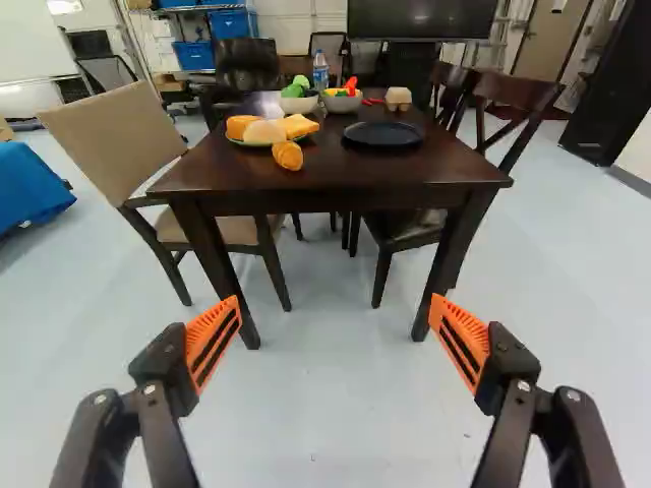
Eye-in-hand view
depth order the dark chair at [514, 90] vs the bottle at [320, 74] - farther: the bottle
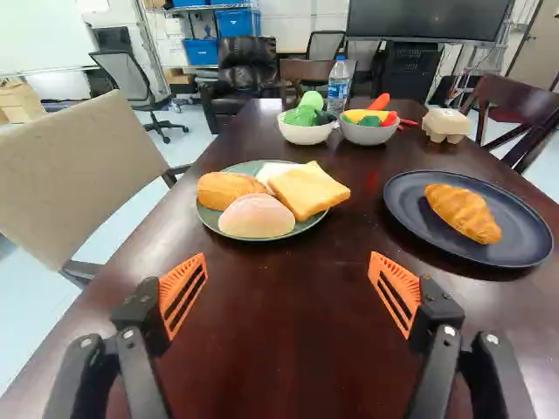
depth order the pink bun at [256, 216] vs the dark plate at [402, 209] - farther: the dark plate
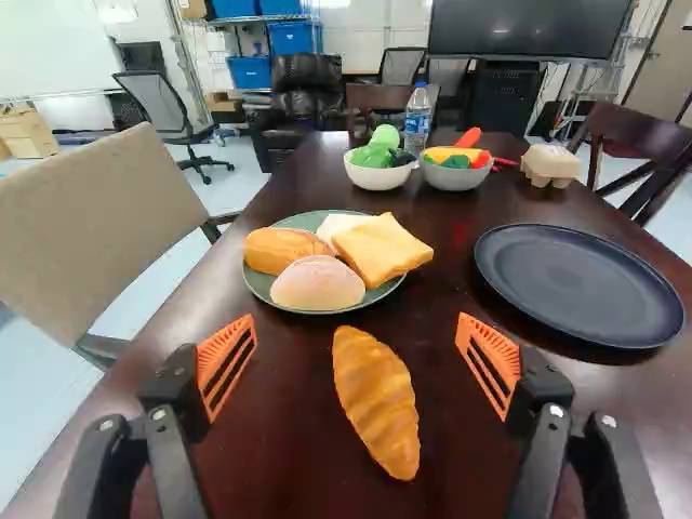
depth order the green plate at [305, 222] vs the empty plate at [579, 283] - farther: the green plate
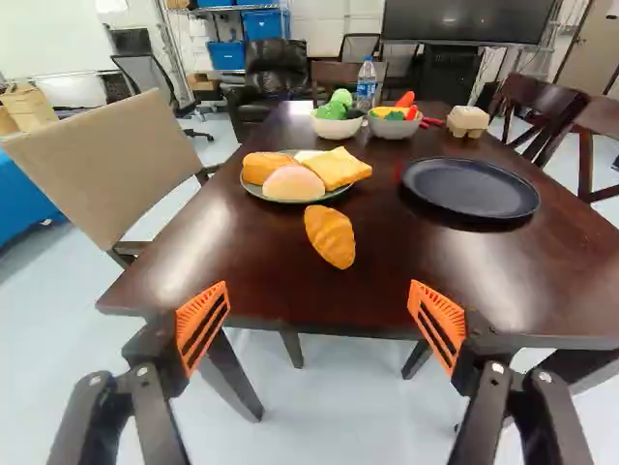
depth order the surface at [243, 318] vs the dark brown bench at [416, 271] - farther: the dark brown bench at [416, 271]
